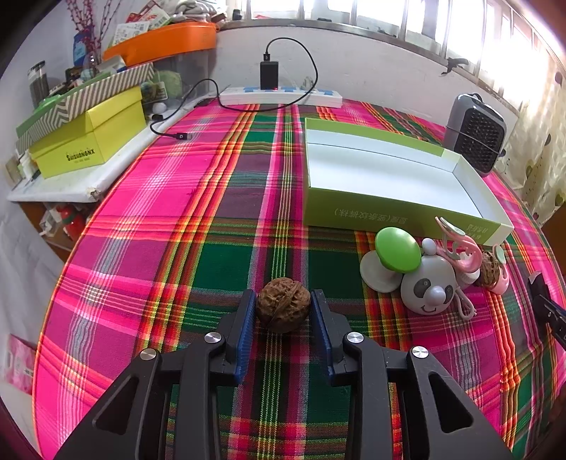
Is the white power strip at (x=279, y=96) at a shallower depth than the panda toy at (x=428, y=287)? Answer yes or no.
no
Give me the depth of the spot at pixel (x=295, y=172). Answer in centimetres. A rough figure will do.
21 centimetres, roughly.
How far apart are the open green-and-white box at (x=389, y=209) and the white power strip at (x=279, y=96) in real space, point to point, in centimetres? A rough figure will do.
That's roughly 36 centimetres.
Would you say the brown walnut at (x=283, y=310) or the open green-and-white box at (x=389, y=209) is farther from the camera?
The open green-and-white box, by depth.
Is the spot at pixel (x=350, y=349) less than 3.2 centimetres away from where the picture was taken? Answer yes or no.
no
